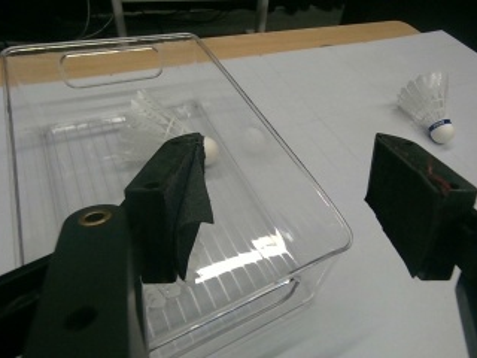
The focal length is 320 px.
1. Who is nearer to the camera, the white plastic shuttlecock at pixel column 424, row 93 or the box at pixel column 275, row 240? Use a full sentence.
Of the white plastic shuttlecock at pixel column 424, row 93 and the box at pixel column 275, row 240, nearest the camera position is the box.
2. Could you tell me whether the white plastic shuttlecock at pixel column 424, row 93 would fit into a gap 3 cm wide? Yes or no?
No.
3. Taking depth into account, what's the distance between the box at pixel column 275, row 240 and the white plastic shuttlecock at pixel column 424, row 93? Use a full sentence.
The distance of the box at pixel column 275, row 240 from the white plastic shuttlecock at pixel column 424, row 93 is about 26 cm.
